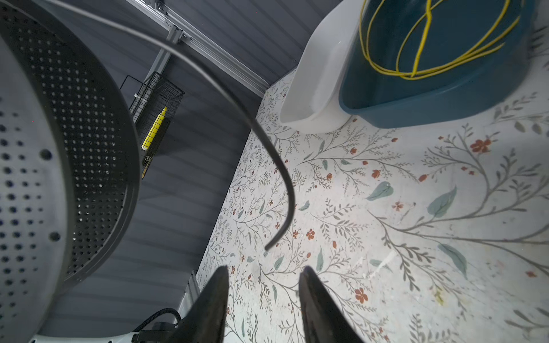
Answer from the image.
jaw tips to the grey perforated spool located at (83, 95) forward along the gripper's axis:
2.5 inches
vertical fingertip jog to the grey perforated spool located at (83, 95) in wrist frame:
Up: 2.8 inches
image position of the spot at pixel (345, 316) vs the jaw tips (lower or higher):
Lower
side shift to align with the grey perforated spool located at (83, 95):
Left: 4.3 inches
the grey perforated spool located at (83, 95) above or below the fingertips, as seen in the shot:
Above
